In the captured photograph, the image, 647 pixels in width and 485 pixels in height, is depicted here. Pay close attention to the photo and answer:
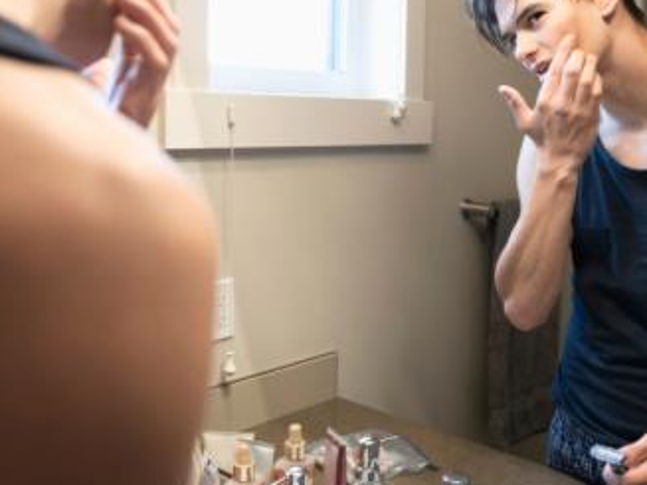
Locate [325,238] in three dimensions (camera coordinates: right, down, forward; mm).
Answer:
(3, -7, 1257)

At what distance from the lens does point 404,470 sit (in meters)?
1.08

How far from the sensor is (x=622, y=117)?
104 centimetres

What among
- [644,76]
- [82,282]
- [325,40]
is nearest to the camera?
[82,282]

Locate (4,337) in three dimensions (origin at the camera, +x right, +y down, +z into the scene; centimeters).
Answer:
(-11, 3, 26)

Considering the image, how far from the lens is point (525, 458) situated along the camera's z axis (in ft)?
4.00

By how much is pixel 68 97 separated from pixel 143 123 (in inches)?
13.3

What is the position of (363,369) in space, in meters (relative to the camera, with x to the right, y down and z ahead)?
(0.07, 0.22, 1.34)

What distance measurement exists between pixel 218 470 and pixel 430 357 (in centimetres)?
56

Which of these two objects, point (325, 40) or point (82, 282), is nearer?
point (82, 282)

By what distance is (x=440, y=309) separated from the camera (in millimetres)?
1415

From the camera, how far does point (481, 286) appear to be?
1437 mm

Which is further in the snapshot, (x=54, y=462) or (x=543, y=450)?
(x=543, y=450)

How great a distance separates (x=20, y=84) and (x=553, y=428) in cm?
104

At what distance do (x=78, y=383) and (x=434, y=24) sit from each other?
47.6 inches

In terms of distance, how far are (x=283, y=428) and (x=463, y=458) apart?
27cm

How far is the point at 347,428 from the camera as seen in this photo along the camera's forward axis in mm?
1192

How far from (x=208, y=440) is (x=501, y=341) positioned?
582mm

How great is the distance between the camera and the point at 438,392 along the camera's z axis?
1.40 metres

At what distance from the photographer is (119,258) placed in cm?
27

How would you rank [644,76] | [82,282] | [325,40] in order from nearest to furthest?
[82,282] < [644,76] < [325,40]

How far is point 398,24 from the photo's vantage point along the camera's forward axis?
1299 millimetres
